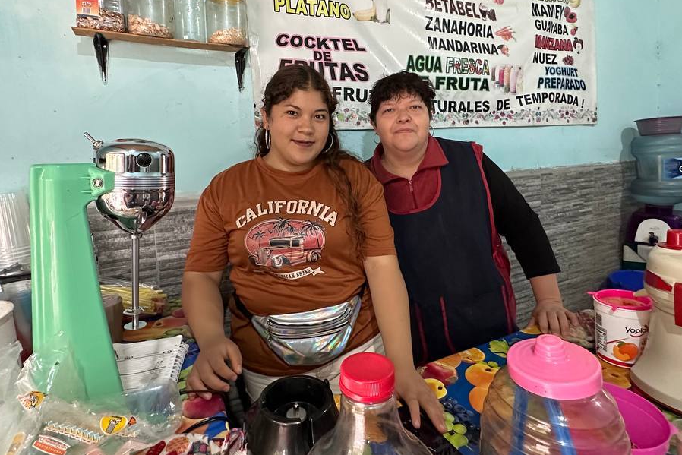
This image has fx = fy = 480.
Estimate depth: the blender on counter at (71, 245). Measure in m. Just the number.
0.78
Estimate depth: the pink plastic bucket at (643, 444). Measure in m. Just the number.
0.70
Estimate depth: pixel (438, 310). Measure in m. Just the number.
1.50
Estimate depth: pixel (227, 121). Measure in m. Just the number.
1.67
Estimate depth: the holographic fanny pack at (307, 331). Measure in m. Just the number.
1.26
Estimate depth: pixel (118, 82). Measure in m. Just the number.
1.50
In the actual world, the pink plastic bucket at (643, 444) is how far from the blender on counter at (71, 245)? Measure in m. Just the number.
0.92
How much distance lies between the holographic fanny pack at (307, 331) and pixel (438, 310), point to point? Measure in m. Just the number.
0.47
